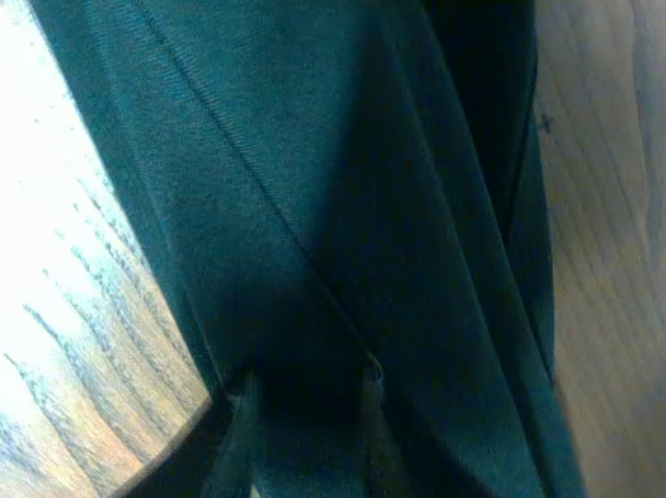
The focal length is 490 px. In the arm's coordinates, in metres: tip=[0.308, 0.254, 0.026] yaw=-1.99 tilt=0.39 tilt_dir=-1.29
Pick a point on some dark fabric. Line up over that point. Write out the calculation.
Dark fabric: pixel (316, 98)
Spot straight below the gripper: (267, 330)
Error right in the picture ~ 0.010 m
Error up in the picture ~ 0.059 m
Picture right, in the arm's axes = (cos(yaw), sin(yaw)) = (cos(-1.99), sin(-1.99)) = (-0.407, -0.913)
Picture up, in the arm's axes = (-sin(yaw), cos(yaw)) = (0.913, -0.407)
Move = error right * picture right + error up * picture up = 0.010 * (-0.407, -0.913) + 0.059 * (0.913, -0.407) = (0.050, -0.033) m
Target = tip + move = (0.308, 0.254) + (0.050, -0.033) = (0.358, 0.221) m
Distance to move = sqrt(0.050**2 + (-0.033)**2) = 0.060 m
Already lined up (within 0.02 m)? 0.060 >= 0.02, so no
